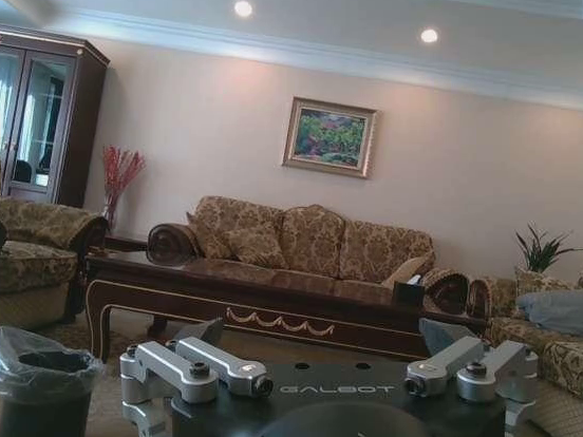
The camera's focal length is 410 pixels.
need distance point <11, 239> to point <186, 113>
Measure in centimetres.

205 centimetres

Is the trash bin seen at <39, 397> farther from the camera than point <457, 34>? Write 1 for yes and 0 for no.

0

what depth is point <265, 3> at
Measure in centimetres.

336 centimetres

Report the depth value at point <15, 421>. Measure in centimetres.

107 centimetres

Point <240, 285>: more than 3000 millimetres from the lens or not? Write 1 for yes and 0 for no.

0

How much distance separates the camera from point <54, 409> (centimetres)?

108 centimetres

